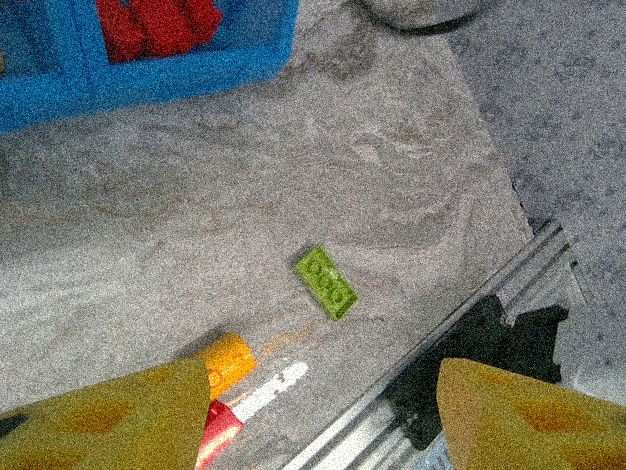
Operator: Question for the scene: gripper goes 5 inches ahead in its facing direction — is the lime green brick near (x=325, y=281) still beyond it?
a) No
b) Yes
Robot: b)
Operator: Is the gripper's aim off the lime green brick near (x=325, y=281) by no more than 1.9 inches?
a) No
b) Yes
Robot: a)
